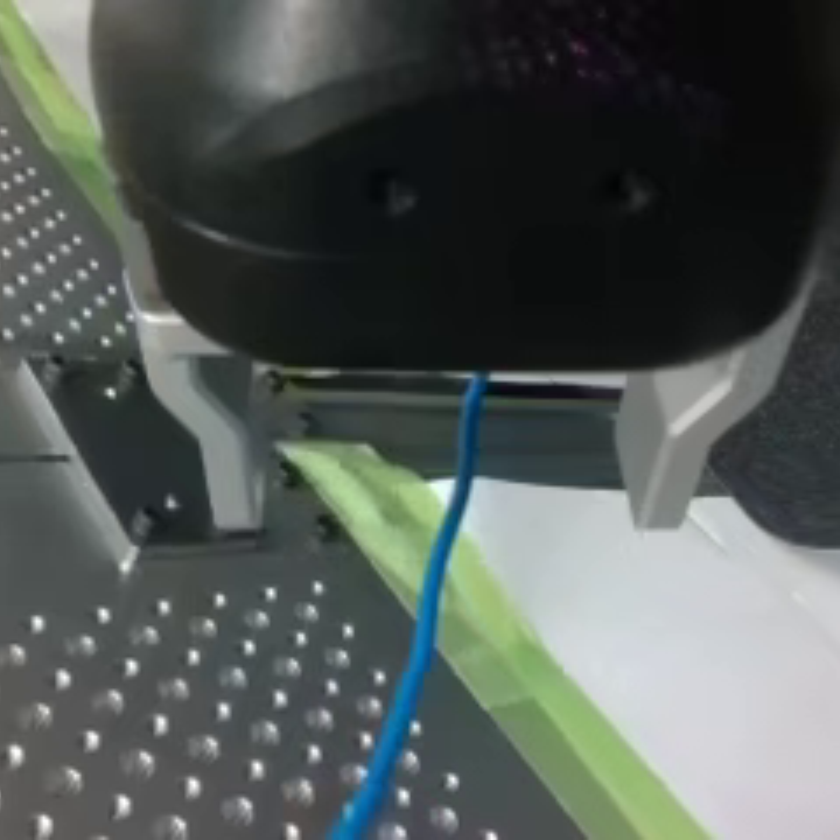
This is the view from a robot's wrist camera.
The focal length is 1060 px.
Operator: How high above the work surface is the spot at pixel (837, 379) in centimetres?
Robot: ~8.0 cm
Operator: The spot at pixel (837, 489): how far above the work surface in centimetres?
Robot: ~3.8 cm
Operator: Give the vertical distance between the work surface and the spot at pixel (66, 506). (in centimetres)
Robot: ~0.0 cm
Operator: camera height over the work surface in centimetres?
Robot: ~21.1 cm
